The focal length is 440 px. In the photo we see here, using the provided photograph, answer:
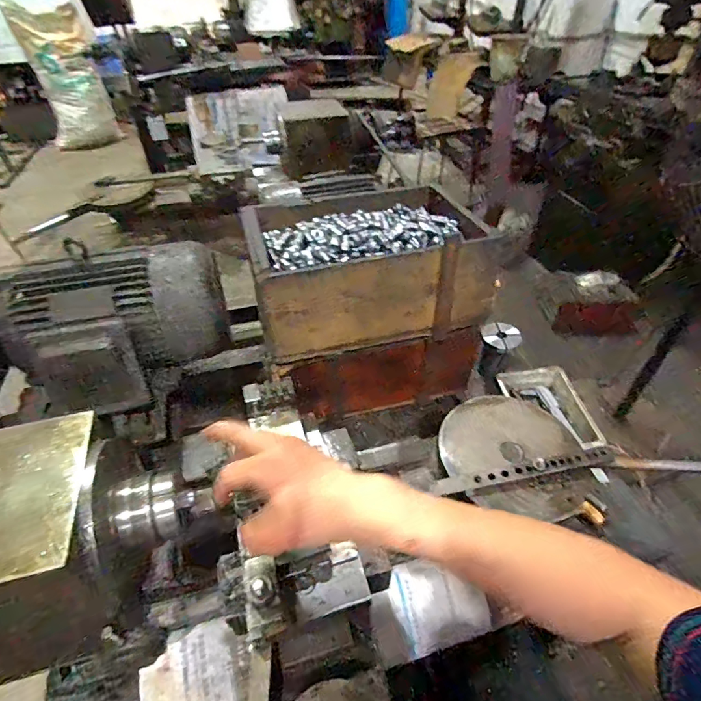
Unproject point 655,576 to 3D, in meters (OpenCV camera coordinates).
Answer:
(0.213, 0.158, 0.304)

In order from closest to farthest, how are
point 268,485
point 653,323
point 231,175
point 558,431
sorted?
1. point 268,485
2. point 558,431
3. point 231,175
4. point 653,323

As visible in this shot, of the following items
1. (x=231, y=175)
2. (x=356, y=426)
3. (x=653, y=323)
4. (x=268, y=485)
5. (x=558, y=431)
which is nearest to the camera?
(x=268, y=485)

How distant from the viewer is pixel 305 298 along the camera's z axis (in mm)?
605

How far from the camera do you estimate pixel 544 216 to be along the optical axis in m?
2.339

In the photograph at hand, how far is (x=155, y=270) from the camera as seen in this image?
64.6cm

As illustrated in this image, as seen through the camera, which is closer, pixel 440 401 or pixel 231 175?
pixel 440 401

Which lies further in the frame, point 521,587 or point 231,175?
point 231,175

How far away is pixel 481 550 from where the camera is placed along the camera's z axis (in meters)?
0.317

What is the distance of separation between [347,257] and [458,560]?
0.431 m

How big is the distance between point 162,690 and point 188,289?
507 millimetres

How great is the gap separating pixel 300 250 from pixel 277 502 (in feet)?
1.346

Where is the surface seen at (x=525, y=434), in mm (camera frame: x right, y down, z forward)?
(240, 116, 597)

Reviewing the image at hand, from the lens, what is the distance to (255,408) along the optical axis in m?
0.596

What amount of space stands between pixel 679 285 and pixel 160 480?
1672mm

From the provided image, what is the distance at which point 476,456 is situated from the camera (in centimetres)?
57.7

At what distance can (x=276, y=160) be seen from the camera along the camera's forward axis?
4.030 ft

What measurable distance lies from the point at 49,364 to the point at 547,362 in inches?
75.61

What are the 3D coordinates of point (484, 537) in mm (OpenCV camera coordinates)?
(100, 140, 325)

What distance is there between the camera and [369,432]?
2.501ft

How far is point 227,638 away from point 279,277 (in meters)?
0.449

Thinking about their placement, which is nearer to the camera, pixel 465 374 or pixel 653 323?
pixel 465 374

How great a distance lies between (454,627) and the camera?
1.785 ft
